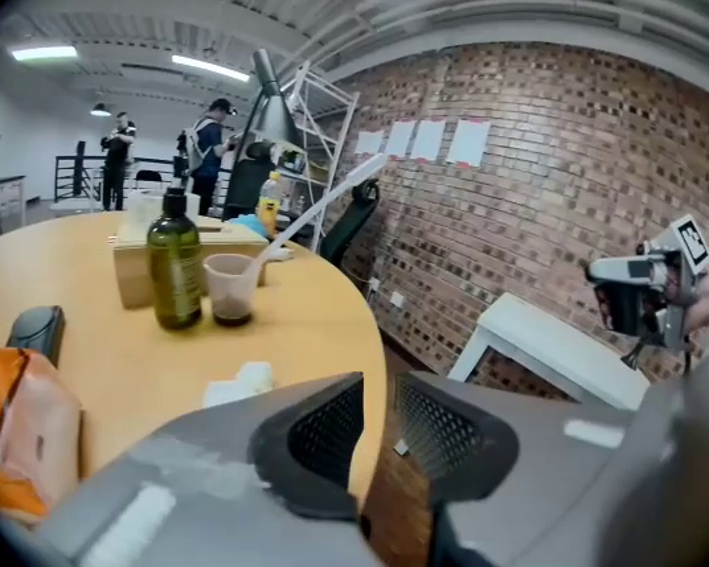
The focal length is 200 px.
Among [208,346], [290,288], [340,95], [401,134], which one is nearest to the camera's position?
[208,346]

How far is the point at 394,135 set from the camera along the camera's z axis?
1300 millimetres

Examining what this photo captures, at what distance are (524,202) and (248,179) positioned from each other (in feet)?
6.513

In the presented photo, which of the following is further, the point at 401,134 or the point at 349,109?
the point at 349,109

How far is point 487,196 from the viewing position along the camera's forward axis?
89.5cm

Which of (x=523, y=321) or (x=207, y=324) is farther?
(x=523, y=321)

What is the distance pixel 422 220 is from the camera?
1212 millimetres

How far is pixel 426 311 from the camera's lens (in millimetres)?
1243

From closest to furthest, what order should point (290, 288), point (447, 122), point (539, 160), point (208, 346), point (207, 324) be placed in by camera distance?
1. point (208, 346)
2. point (207, 324)
3. point (290, 288)
4. point (539, 160)
5. point (447, 122)

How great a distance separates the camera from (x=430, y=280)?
47.47 inches

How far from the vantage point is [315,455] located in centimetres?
6.8

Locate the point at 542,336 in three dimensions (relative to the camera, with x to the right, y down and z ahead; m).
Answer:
(0.566, 0.171, 0.450)

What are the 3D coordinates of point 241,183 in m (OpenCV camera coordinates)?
(-0.991, -0.852, 1.502)

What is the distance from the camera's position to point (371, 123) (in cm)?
147.0

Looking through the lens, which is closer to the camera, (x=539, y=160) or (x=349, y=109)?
(x=539, y=160)

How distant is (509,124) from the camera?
72.0 cm

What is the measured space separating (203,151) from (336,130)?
1.385 meters

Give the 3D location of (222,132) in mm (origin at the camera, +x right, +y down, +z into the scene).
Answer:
(-1407, -1537, 1580)

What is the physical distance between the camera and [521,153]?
0.715m

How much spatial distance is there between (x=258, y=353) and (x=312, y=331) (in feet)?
0.279

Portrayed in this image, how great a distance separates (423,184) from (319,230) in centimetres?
122.2

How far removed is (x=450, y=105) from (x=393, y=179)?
2.177 ft

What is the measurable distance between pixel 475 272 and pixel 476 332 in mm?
616
